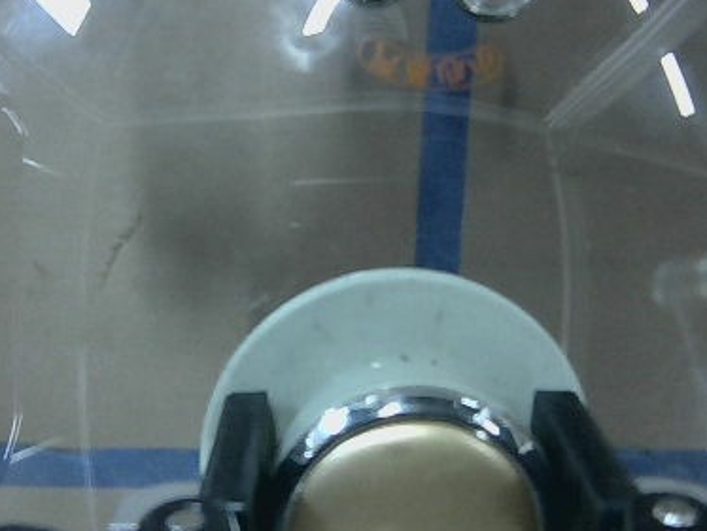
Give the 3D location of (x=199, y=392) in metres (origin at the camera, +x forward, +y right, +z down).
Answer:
(0.204, -0.035, 0.029)

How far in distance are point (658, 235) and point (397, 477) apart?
0.327ft

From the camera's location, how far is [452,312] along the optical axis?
0.482ft

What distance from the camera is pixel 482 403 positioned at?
0.433ft

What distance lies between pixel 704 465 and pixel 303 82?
0.428 ft

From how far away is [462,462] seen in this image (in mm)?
127

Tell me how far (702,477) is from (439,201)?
0.093 metres

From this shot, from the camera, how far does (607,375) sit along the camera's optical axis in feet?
0.679

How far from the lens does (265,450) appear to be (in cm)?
13.4

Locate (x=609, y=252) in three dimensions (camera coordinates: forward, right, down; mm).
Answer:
(198, 57, -3)

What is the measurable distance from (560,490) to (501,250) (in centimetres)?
7.8

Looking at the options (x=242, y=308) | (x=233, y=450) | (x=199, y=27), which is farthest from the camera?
(x=242, y=308)

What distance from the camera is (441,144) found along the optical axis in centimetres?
18.9

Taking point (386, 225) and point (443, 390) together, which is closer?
point (443, 390)

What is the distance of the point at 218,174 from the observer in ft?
0.616

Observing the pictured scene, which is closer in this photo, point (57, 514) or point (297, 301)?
point (297, 301)

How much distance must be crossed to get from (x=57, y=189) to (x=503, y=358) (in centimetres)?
10.1

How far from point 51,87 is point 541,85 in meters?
0.102

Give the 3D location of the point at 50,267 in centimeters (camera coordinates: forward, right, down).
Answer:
(19.1, -6.6, 0.0)

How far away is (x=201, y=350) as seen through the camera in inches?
7.90

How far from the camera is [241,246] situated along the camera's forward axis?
194 millimetres

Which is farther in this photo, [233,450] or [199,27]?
[199,27]

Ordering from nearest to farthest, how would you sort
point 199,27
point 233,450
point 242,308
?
point 233,450, point 199,27, point 242,308
